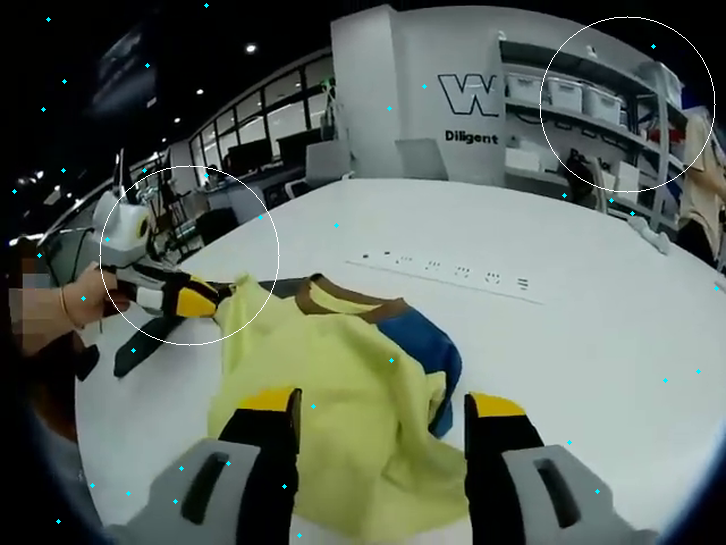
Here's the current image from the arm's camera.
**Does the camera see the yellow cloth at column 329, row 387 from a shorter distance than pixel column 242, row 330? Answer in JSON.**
{"result": true}

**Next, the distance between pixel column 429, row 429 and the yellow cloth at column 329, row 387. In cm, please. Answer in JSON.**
{"result_cm": 8.0}

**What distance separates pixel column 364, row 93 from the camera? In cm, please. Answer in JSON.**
{"result_cm": 179.3}

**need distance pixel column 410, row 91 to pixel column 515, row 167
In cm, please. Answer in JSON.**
{"result_cm": 135.3}

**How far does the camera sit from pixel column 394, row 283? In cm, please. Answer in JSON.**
{"result_cm": 30.1}

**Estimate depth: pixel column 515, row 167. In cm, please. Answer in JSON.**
{"result_cm": 139.3}

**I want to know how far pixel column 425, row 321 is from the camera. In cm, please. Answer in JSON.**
{"result_cm": 23.4}

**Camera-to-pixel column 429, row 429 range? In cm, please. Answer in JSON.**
{"result_cm": 14.2}

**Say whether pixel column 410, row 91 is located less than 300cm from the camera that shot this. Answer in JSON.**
{"result": true}

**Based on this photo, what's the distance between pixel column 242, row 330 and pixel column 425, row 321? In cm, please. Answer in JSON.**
{"result_cm": 19.4}

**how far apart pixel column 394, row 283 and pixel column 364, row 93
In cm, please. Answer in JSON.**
{"result_cm": 239.4}

